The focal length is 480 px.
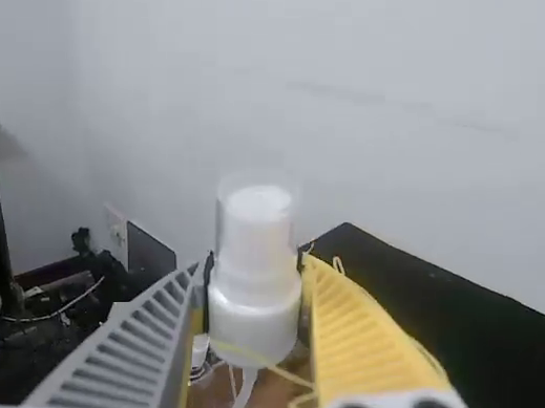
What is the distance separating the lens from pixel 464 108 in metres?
0.640

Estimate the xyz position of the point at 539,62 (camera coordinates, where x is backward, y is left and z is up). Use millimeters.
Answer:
(-561, -316, 168)

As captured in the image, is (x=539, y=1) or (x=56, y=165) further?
(x=56, y=165)

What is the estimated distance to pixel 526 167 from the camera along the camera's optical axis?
611 millimetres

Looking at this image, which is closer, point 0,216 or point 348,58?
point 348,58

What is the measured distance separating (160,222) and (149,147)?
219 mm

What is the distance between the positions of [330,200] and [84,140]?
0.969 metres

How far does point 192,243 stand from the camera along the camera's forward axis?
4.093ft

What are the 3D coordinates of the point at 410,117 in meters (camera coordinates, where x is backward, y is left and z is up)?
(-0.697, -0.202, 0.127)

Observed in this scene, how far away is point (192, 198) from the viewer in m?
1.178

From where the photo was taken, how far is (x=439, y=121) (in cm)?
66.9

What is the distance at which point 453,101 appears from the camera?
2.122 ft

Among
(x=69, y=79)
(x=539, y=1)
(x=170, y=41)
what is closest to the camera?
(x=539, y=1)

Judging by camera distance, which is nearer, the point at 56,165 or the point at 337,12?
the point at 337,12

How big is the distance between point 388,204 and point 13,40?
3.993 ft

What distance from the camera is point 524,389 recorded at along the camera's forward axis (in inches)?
22.44

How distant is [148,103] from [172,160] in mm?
156

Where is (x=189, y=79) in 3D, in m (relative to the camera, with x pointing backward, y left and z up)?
(-1.034, 0.182, 0.274)

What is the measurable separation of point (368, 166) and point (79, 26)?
3.189ft

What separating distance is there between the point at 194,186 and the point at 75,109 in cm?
59.4

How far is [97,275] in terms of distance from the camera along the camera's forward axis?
5.556 feet

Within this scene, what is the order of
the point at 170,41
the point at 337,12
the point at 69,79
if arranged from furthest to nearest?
the point at 69,79
the point at 170,41
the point at 337,12

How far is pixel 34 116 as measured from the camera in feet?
4.893
